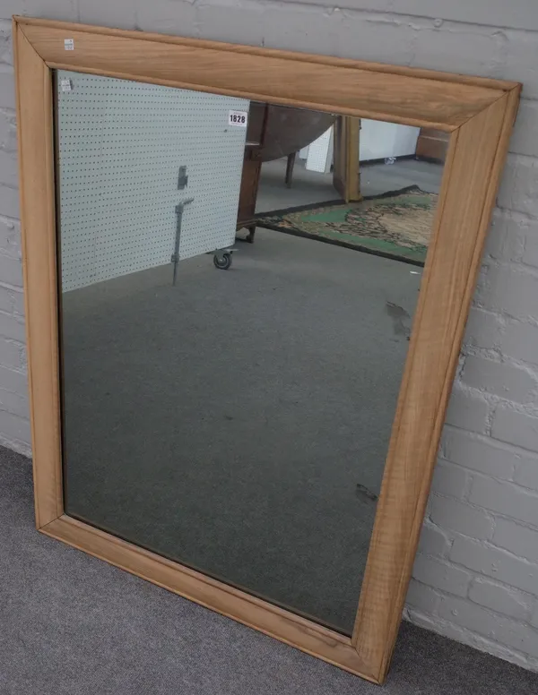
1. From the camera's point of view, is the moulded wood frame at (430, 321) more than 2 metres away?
nope
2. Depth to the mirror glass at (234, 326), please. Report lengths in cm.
about 183.3 centimetres
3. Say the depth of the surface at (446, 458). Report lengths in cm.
about 180.0 centimetres
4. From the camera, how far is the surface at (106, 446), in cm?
about 205.1 centimetres
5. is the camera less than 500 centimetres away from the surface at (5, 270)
yep
